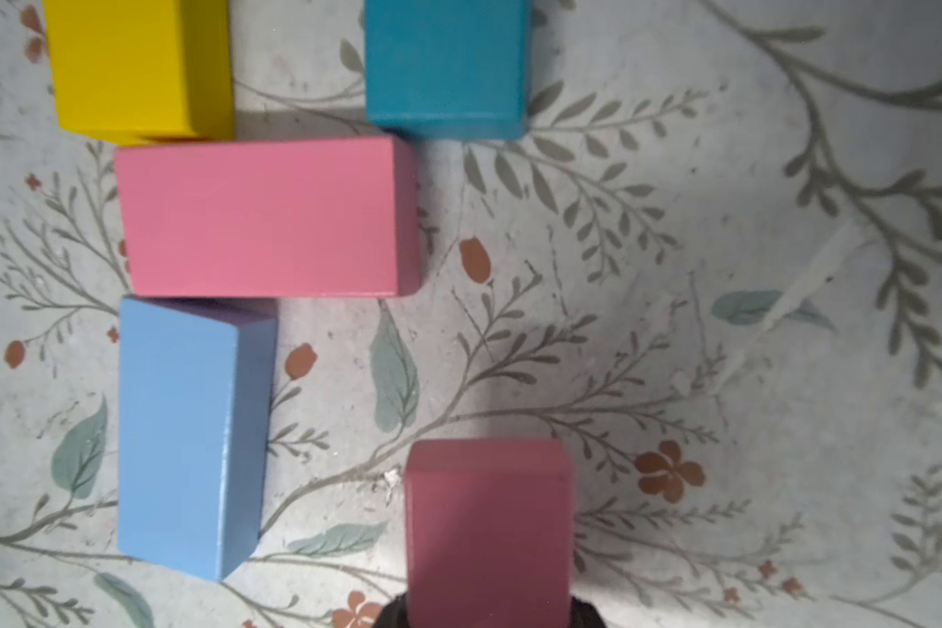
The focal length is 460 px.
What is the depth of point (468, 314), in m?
0.11
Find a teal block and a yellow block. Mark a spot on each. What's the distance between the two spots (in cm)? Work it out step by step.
Teal block: at (447, 43), depth ≈ 8.3 cm
Yellow block: at (139, 46), depth ≈ 9.0 cm
Offset in the image plane ≈ 6.1 cm
Depth offset = 9.0 - 8.3 = 0.7 cm
Total distance = sqrt(offset in the image plane^2 + depth offset^2) = sqrt(6.1^2 + 0.7^2) = 6.1 cm
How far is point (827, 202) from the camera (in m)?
0.09
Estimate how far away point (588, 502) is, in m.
0.11
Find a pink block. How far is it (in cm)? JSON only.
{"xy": [264, 220], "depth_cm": 9.4}
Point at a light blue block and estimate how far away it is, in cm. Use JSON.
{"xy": [189, 436], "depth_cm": 10.6}
